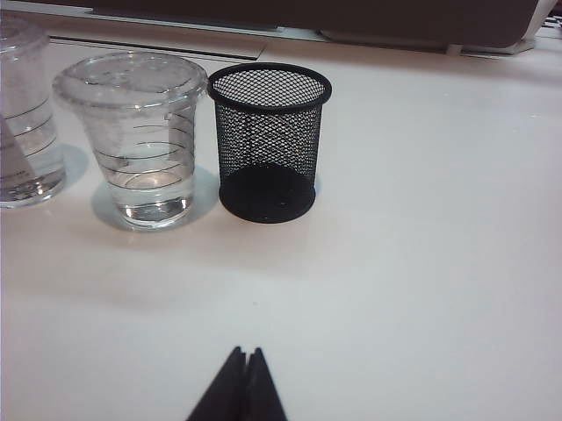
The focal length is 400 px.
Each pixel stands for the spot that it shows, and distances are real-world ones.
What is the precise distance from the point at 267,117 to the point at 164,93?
6.6cm

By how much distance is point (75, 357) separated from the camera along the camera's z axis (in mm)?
217

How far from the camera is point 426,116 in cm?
49.2

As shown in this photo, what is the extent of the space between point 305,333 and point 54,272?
16.9cm

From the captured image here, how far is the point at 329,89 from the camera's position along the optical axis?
280mm

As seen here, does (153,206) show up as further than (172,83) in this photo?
Yes

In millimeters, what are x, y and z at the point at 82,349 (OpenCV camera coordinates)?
(-112, 78, 221)

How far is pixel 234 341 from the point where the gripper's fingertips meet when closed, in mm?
142

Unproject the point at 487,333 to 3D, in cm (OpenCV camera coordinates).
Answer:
(12.3, 7.6, 24.5)

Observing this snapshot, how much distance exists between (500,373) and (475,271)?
0.261ft

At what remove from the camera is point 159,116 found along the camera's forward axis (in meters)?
0.242

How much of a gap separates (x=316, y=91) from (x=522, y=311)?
203 millimetres

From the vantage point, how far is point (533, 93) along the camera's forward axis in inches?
22.62

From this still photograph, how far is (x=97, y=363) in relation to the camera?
21.5 cm

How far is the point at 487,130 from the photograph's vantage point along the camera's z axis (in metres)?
0.471

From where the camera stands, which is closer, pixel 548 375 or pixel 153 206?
pixel 548 375

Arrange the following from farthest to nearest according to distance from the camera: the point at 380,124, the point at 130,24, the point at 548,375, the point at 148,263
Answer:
1. the point at 130,24
2. the point at 380,124
3. the point at 148,263
4. the point at 548,375

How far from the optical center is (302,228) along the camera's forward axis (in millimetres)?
313

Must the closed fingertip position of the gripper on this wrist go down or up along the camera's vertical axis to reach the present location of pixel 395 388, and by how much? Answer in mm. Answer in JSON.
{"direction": "down", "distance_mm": 59}

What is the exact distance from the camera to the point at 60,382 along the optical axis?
206 mm

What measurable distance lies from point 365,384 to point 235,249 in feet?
0.417

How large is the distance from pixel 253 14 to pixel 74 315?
0.621 m

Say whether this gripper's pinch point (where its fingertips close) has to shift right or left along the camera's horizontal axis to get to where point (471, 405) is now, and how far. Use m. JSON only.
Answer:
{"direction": "right", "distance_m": 0.105}

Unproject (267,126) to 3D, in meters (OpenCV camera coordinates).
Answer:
(-0.013, -0.056, 0.269)

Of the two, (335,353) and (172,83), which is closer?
(335,353)

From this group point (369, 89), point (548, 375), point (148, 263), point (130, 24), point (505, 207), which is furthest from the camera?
point (130, 24)

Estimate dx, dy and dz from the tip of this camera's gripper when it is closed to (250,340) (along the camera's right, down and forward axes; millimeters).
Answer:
(-12, 39, 136)
